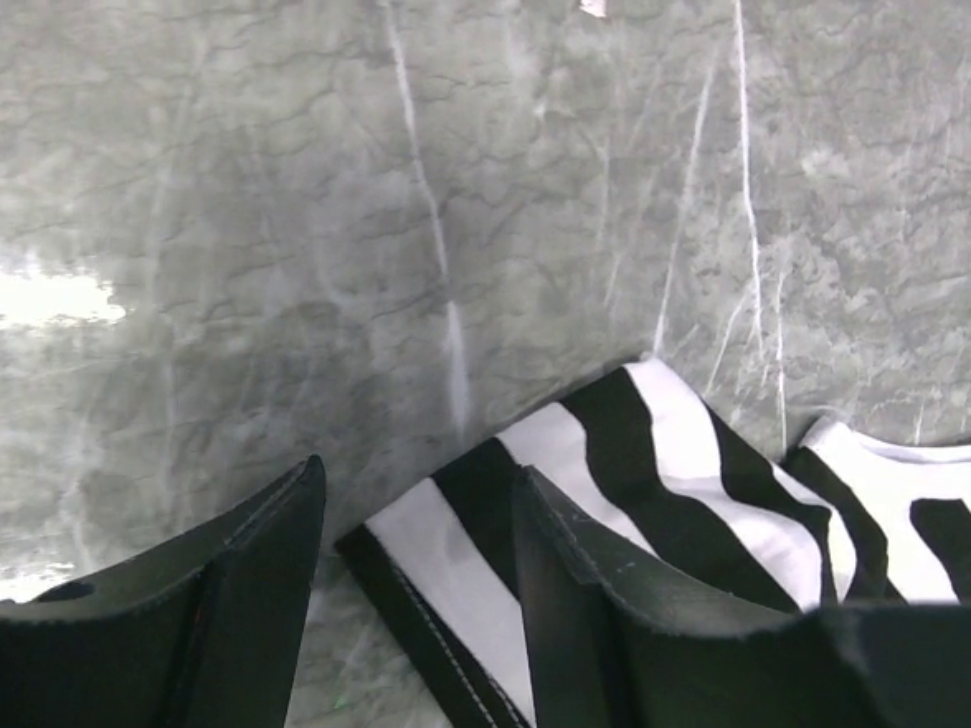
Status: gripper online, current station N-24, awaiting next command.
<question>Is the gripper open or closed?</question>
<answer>It is open.</answer>
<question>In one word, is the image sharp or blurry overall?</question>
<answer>Sharp</answer>
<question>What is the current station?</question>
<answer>The current station is N-24.</answer>
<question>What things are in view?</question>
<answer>Two dark gripper fingers, a striped fabric item, a scratched grey surface and a small pale object at the top edge are in view.</answer>
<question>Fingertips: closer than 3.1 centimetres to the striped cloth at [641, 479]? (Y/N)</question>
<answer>N</answer>
